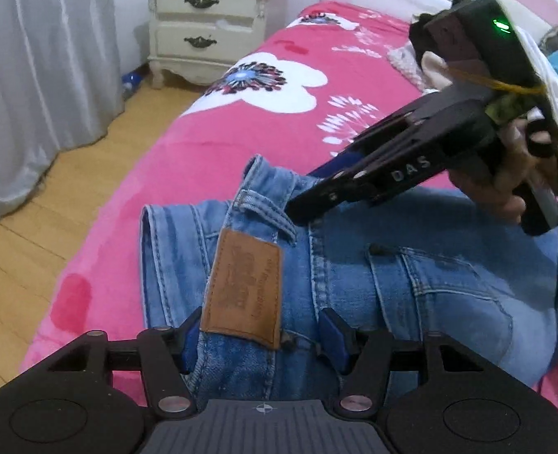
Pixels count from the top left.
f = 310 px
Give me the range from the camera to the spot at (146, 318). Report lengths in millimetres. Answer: 160mm or so.
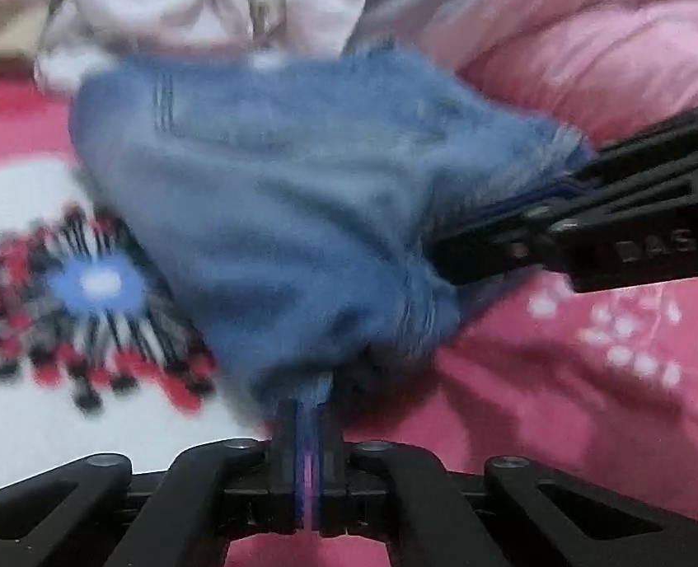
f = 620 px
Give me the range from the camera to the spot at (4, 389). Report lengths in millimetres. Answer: 179mm or so.
